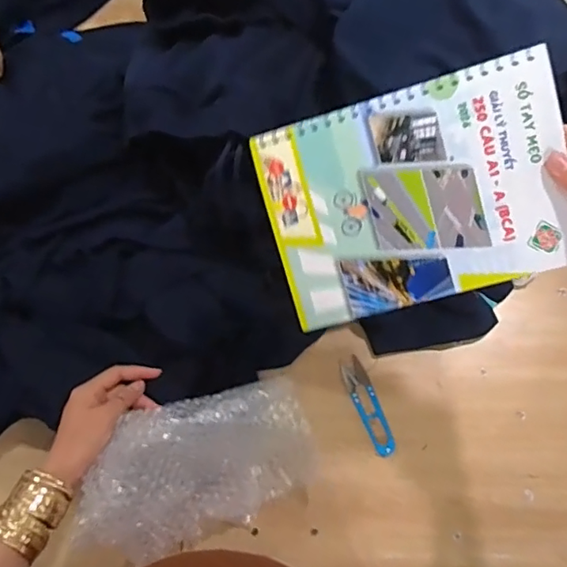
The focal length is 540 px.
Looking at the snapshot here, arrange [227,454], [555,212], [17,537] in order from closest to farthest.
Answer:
1. [555,212]
2. [17,537]
3. [227,454]

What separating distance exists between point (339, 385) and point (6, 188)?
442mm

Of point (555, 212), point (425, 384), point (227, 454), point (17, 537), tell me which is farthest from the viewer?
point (425, 384)

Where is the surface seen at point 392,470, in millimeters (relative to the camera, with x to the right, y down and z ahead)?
(124, 212, 610)

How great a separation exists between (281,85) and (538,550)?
557 mm

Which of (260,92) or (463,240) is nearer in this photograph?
(463,240)

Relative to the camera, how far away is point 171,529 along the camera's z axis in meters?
0.559

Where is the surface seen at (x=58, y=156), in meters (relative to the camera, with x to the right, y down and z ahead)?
(-0.249, -0.142, 0.613)

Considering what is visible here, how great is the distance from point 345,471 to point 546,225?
379mm

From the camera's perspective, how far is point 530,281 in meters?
0.657

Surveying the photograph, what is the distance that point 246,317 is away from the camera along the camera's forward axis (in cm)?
62.0

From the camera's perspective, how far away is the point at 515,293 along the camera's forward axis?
65.5 cm

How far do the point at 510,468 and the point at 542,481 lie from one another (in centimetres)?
3.6

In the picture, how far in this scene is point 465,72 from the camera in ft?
1.141

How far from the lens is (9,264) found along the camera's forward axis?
0.613 metres

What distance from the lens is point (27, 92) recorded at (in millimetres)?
630

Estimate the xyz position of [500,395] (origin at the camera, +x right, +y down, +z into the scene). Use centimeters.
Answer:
(25.7, 13.2, 63.2)

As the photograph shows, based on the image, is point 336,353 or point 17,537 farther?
point 336,353

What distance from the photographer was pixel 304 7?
539 millimetres

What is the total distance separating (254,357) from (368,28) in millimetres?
369

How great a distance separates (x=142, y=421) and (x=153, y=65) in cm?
35.1

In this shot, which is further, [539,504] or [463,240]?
[539,504]

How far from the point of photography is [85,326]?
583mm
